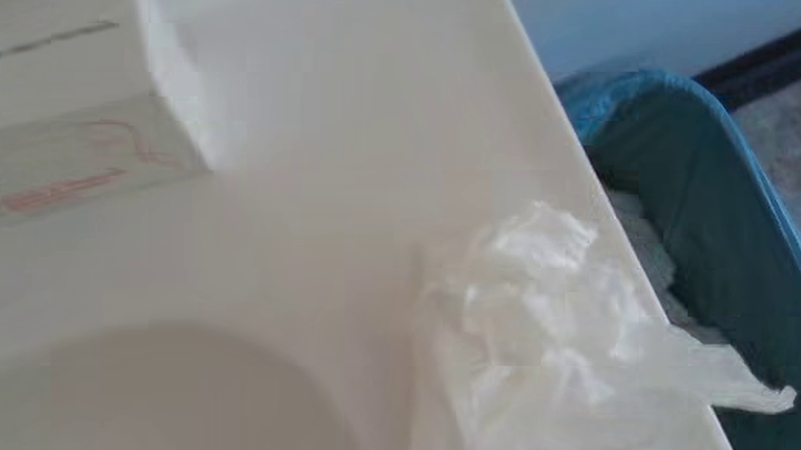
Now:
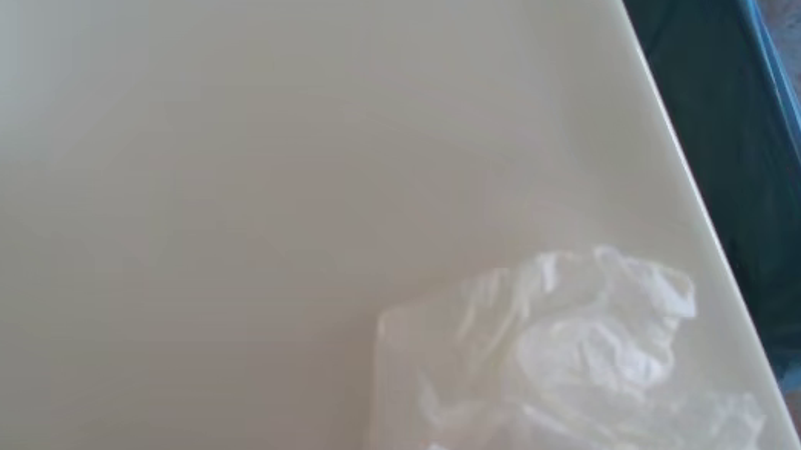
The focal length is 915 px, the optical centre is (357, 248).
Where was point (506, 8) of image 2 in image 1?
[495, 99]
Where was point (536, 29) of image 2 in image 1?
[512, 109]
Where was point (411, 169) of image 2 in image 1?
[448, 180]
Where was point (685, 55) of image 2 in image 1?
[708, 208]
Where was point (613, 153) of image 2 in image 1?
[558, 171]
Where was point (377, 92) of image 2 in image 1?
[429, 141]
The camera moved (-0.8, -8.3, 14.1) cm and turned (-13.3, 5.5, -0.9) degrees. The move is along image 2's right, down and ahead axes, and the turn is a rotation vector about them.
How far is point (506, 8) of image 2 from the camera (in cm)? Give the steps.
Match in image 1: (495, 99)
Lens distortion: small
With the camera's turn undone = (495, 99) rotated by (13.3, -5.5, 0.9) degrees = (416, -128)
Shift in y = -128 - 8 = -136 px
Pixels from centre = -128 - 248 = -376 px
Depth = (focal length · move down - pixels from centre · move ahead) / shift = (915 · (-8.3) - (-376) · 14.1) / (-136) = (-7594.5 - (-5301.6)) / (-136) = -2292.9 / (-136) = 16.9 cm
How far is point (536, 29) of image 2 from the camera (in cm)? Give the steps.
Match in image 1: (512, 109)
Lens distortion: small
With the camera's turn undone = (512, 109) rotated by (13.3, -5.5, 0.9) degrees = (434, -116)
Shift in y = -116 - 29 = -145 px
Pixels from centre = -116 - 248 = -364 px
Depth = (focal length · move down - pixels from centre · move ahead) / shift = (915 · (-8.3) - (-364) · 14.1) / (-145) = (-7594.5 - (-5132.4)) / (-145) = -2462.1 / (-145) = 17.0 cm
